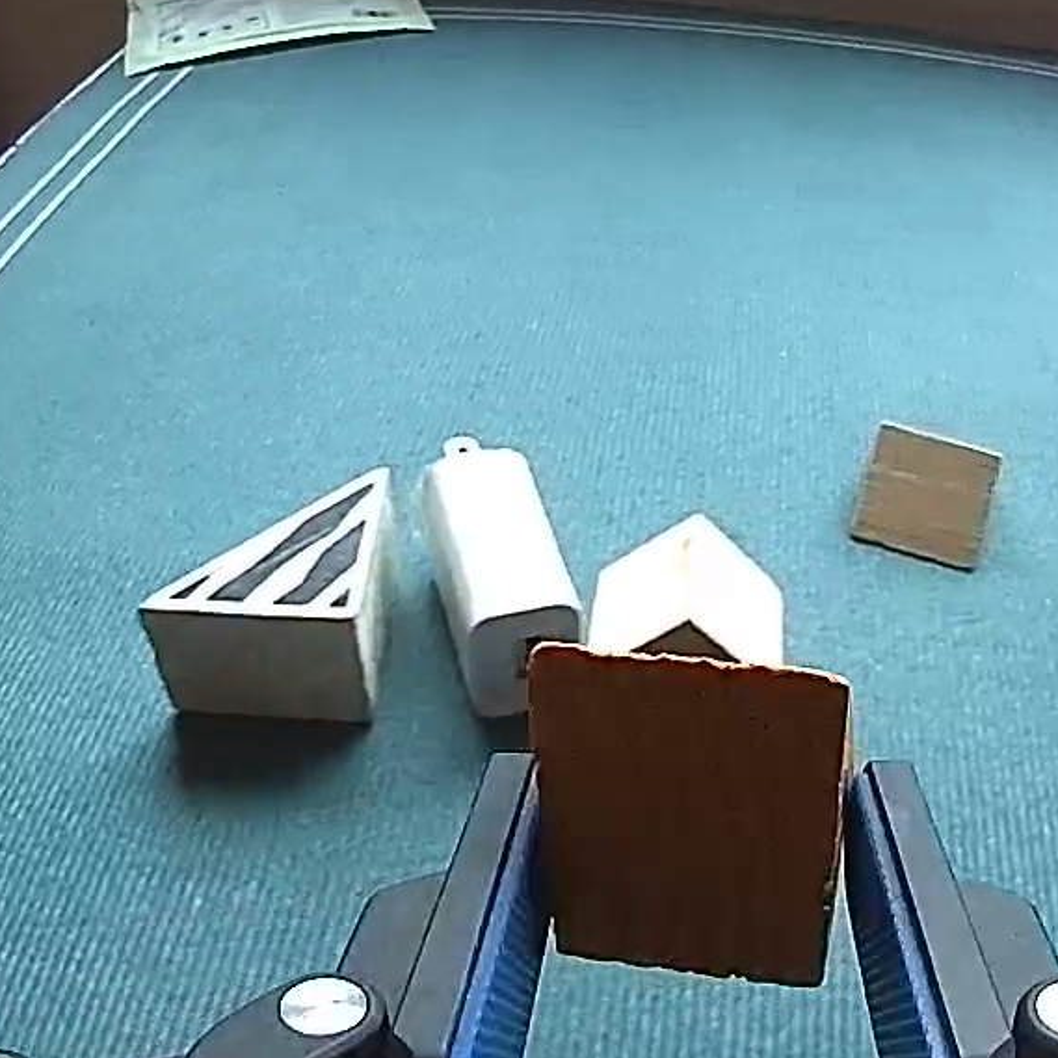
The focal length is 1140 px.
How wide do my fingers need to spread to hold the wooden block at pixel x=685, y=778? Close to 2.9 cm.
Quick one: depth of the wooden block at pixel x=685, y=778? 10.3 cm or so.
